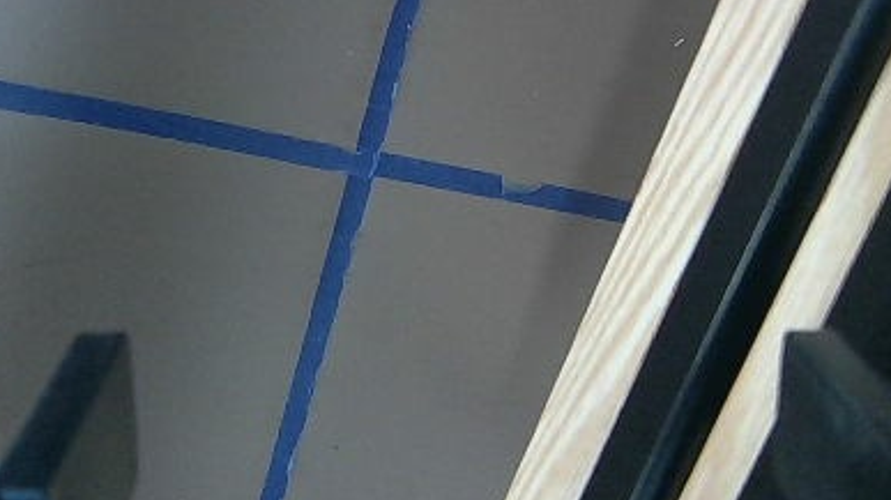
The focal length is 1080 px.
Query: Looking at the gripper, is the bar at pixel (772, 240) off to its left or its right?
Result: Right.
